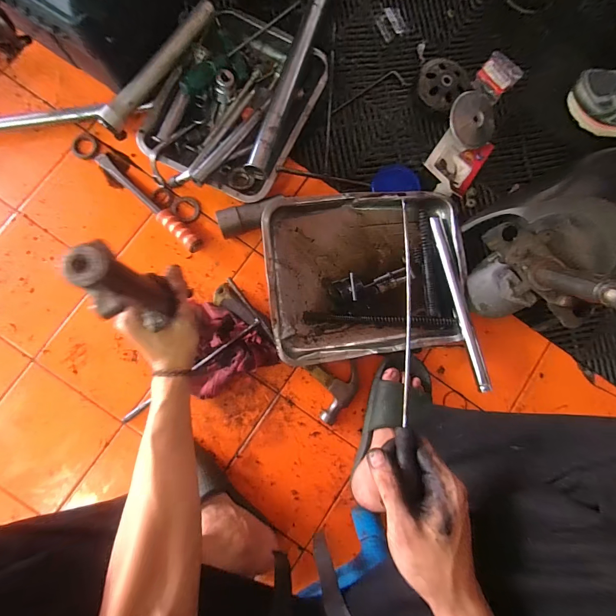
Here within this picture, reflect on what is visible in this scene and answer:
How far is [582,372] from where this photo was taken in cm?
68.8

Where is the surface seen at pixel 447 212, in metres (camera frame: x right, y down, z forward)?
(0.279, -0.190, 0.658)

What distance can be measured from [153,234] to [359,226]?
15.79 inches

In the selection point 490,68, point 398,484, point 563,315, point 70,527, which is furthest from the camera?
point 490,68

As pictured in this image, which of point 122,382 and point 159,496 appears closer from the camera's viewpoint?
point 159,496

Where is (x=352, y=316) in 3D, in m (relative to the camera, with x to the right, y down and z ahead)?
(0.087, 0.017, 0.645)

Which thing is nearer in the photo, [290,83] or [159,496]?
[159,496]

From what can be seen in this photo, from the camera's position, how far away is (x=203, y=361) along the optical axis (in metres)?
0.60

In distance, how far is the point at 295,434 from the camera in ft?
2.05

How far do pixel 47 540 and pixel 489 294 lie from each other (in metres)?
0.70

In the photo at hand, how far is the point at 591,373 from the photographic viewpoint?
68.7 cm

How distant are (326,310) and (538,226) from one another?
0.39m

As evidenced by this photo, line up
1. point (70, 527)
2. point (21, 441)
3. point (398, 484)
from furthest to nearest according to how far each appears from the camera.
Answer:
1. point (21, 441)
2. point (70, 527)
3. point (398, 484)

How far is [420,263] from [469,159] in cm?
25.5

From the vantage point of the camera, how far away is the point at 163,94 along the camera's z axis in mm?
628

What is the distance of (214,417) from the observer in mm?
615

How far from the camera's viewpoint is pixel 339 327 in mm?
641

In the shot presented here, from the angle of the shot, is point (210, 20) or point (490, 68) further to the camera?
point (490, 68)

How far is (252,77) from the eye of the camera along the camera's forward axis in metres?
0.66

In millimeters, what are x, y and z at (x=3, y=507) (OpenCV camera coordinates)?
(-527, 345, 572)

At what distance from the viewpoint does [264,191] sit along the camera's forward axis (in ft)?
1.99

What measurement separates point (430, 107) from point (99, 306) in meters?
0.72

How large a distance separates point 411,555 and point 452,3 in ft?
3.37
